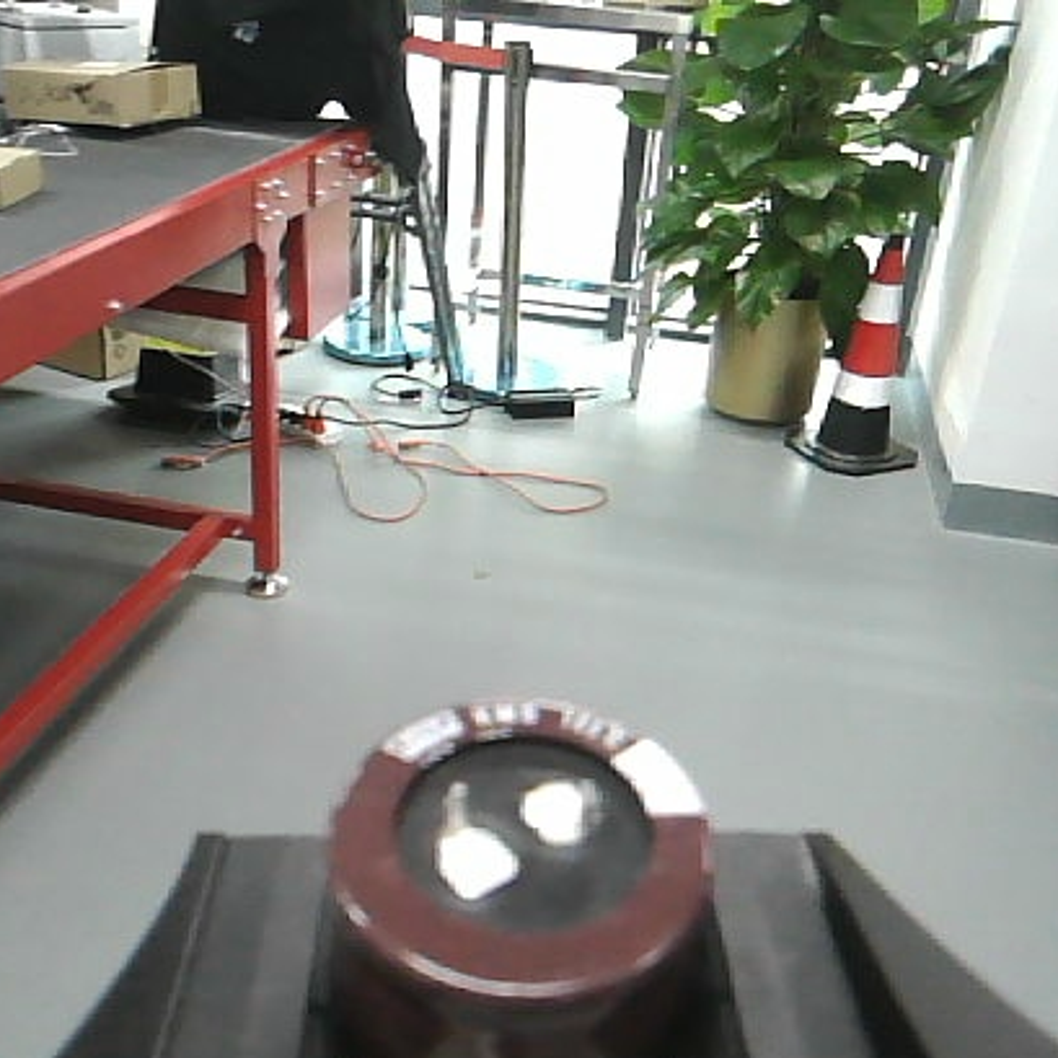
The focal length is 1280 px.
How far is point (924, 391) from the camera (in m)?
3.105
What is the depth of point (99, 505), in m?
2.318
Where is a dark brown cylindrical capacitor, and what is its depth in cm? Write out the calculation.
Location: (521, 880)
Edges: (334, 971), (691, 971)
Span in the image = 691 - 334 = 357 px
Physical span ≈ 2.6 cm
Distance from the camera = focal length * physical span / span in the image = 1280 * 2.6 / 357 = 9.3 cm
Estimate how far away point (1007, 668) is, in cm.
224.7
